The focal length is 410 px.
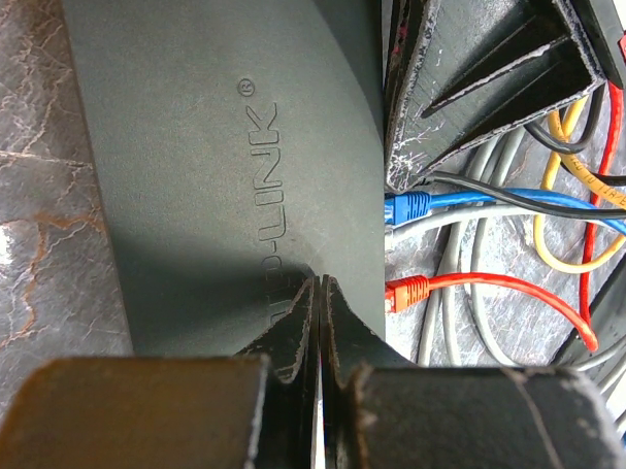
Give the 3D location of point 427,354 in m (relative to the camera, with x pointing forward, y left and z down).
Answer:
(0.230, -0.066, 0.069)

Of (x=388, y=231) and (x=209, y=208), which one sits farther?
(x=388, y=231)

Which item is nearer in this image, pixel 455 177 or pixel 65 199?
pixel 65 199

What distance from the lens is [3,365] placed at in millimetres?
131

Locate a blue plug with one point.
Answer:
(406,206)

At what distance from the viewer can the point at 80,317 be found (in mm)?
139

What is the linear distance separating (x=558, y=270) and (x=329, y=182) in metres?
0.230

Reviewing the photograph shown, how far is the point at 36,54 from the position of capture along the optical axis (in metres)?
0.118

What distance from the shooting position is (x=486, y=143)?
0.699 feet

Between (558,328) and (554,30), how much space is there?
26.5cm

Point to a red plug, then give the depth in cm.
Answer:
[406, 292], 18.9 cm

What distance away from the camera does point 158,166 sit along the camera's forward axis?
0.403 ft

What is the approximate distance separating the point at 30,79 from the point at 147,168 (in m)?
0.042

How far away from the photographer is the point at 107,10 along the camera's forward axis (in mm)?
112

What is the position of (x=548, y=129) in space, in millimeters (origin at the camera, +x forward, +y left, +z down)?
(230, -137, -61)

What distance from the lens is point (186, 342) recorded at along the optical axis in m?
0.139

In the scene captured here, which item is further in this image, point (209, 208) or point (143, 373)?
point (209, 208)

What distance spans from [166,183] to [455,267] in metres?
0.157

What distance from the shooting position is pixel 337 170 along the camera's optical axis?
14.8 centimetres
